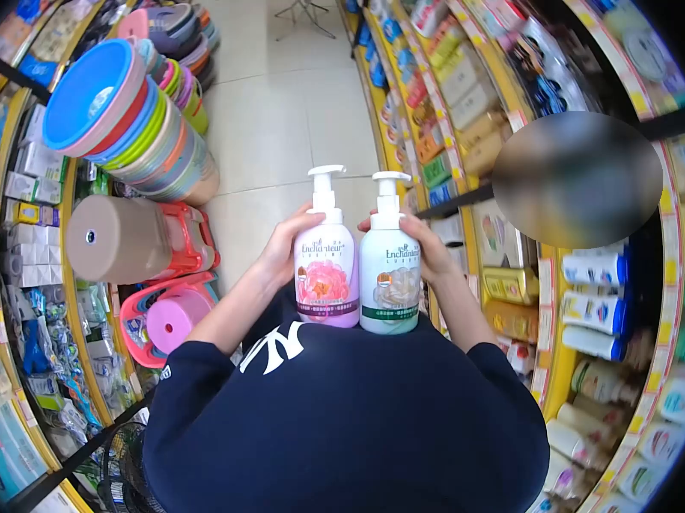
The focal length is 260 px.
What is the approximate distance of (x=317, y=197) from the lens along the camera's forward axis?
1.064 ft

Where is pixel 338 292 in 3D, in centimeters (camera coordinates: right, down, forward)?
(-0.4, 4.1, 29.7)

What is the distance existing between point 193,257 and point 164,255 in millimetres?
251

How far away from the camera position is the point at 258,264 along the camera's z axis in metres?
0.297

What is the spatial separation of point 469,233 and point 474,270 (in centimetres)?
9.8

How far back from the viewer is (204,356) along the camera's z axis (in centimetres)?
28.3

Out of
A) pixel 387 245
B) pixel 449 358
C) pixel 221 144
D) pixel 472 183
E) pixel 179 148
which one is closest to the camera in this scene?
pixel 449 358

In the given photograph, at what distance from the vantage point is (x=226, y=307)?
30.5 cm

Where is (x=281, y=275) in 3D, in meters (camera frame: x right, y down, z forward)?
(-0.075, 0.023, 0.317)

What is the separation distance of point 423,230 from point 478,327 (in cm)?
16.9

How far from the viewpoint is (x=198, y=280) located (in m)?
1.062

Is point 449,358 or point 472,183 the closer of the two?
point 449,358

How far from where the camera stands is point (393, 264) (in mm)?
294

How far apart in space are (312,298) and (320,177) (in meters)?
0.149

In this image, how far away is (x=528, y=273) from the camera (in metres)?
0.470

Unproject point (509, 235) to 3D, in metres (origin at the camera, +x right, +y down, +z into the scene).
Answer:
(0.381, -0.049, 0.506)

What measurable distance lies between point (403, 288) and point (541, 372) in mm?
405

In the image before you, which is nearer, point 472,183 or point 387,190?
point 387,190

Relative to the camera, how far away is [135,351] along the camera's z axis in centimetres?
72.8

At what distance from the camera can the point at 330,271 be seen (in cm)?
29.2

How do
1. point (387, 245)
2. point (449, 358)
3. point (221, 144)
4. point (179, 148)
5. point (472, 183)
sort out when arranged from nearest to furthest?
1. point (449, 358)
2. point (387, 245)
3. point (472, 183)
4. point (179, 148)
5. point (221, 144)

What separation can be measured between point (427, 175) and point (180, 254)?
94.6 centimetres

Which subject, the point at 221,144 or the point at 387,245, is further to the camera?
the point at 221,144
